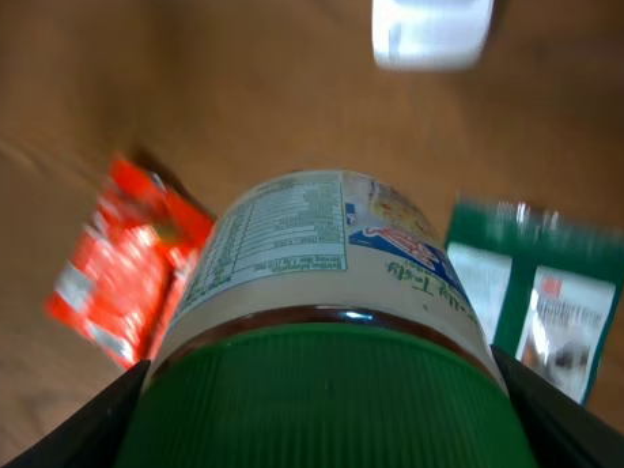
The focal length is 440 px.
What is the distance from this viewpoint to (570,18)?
0.36 metres

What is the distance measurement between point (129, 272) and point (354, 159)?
217 millimetres

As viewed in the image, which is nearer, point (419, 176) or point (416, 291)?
point (416, 291)

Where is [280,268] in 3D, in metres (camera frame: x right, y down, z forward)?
(-0.006, 0.006, 0.080)

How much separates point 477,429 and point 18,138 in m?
0.51

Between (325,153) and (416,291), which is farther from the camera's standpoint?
(325,153)

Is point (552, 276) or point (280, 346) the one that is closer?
point (280, 346)

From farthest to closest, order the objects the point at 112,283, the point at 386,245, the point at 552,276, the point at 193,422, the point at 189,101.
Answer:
1. the point at 189,101
2. the point at 112,283
3. the point at 552,276
4. the point at 386,245
5. the point at 193,422

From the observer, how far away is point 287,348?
6.5cm

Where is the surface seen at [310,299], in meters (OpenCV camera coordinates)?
(0.000, 0.011, 0.072)

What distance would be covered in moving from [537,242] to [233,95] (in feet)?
0.96

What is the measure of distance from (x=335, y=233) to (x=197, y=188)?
0.34m

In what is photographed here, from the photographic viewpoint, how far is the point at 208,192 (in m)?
0.41

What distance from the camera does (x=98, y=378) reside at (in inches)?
16.33

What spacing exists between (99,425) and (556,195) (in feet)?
1.25

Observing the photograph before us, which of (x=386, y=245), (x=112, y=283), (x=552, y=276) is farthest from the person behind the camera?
(x=112, y=283)

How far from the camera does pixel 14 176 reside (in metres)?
0.43

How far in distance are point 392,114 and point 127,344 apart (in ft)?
1.00

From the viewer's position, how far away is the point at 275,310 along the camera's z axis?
71 mm

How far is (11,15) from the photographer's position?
44.3 centimetres

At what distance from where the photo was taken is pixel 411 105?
38.2 cm

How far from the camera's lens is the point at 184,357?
7.1 cm

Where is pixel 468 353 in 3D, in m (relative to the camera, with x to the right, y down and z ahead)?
(0.026, 0.020, 0.074)
